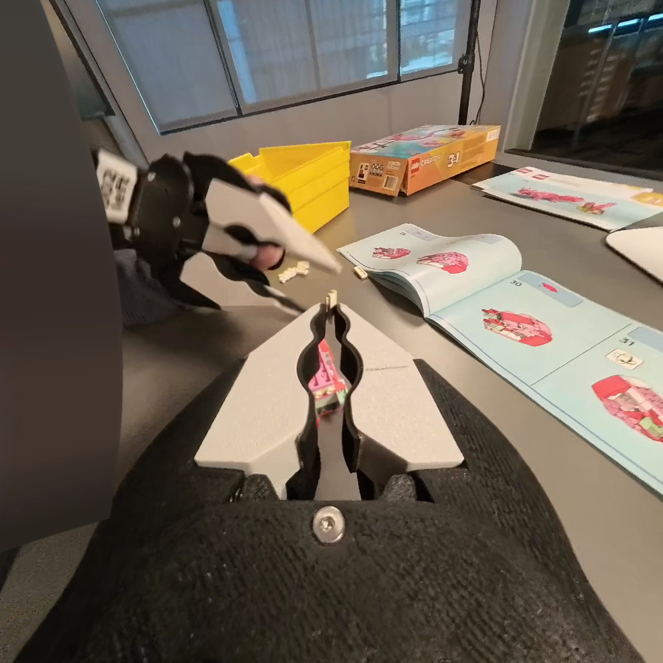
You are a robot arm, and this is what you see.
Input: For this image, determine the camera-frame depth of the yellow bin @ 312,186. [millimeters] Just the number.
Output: 418
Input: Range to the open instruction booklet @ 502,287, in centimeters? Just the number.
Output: 27.3
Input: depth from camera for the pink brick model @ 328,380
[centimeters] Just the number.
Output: 17.8
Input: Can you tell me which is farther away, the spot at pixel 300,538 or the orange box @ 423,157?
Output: orange box @ 423,157
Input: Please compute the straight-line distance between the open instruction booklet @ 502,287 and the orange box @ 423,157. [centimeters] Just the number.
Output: 32.9
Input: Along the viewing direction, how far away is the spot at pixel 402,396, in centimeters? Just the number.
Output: 8.1
